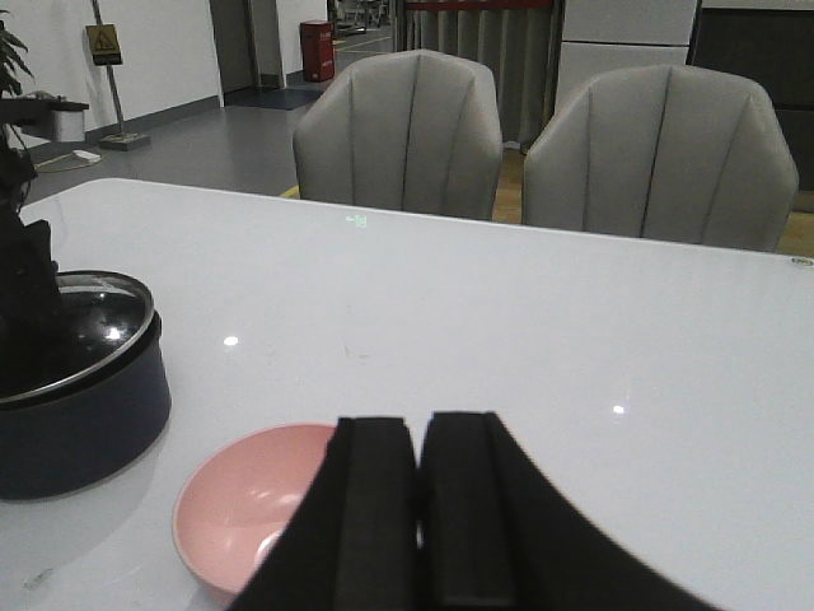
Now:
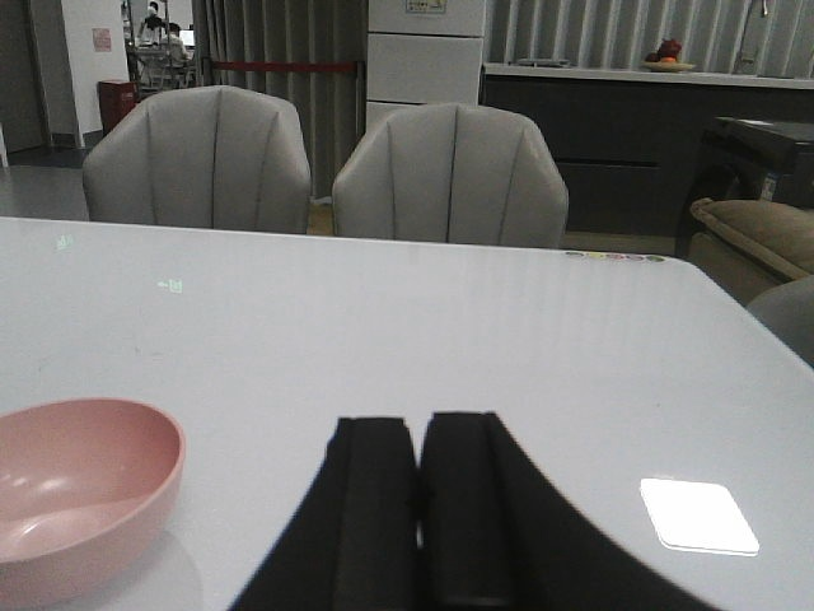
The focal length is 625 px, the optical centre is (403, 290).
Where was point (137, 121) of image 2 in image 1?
[342, 89]
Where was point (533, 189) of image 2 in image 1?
[754, 168]
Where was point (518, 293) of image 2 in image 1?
[729, 312]
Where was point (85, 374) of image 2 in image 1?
[306, 373]
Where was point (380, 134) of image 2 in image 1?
[580, 102]
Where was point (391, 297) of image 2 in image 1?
[584, 307]
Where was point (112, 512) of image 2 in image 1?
hidden
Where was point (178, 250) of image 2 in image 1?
[378, 237]
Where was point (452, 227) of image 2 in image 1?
[651, 205]
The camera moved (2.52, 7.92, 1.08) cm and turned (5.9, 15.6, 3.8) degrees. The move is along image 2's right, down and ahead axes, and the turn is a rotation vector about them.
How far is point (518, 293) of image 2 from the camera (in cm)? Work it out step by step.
Match in image 1: (729, 312)
Lens distortion: small
Corrected for the turn = (729, 312) rotated by (-5.9, -15.6, -3.8) degrees = (539, 358)
Shift in y = 358 - 293 = 65 px
Pixels from centre = 358 - 290 = 68 px
Depth = (focal length * move down - pixels from centre * move ahead) / shift = (625 * 7.92 - 68 * 1.08) / 65 = (4950 - 73.44) / 65 = 4876.56 / 65 = 75.0 cm
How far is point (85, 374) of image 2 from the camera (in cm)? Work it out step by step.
Match in image 1: (306, 373)
Lens distortion: small
Corrected for the turn = (306, 373) rotated by (-5.9, -15.6, -3.8) degrees = (124, 463)
Shift in y = 463 - 374 = 89 px
Pixels from centre = 463 - 290 = 173 px
Depth = (focal length * move down - pixels from centre * move ahead) / shift = (625 * 7.92 - 173 * 1.08) / 89 = (4950 - 186.84) / 89 = 4763.16 / 89 = 53.5 cm
